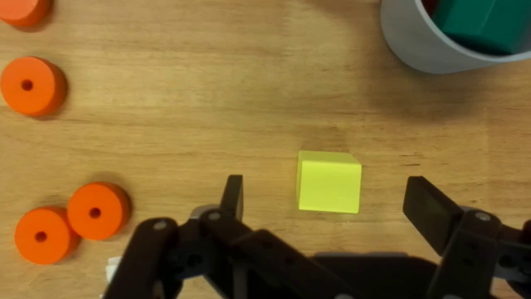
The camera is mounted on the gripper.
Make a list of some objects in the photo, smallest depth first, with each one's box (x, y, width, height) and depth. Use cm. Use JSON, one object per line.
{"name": "green block", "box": [433, 0, 98, 54], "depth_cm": 13.1}
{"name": "white plastic piece", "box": [380, 0, 151, 74], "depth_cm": 15.8}
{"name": "yellow cube", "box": [297, 151, 65, 62], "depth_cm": 17.1}

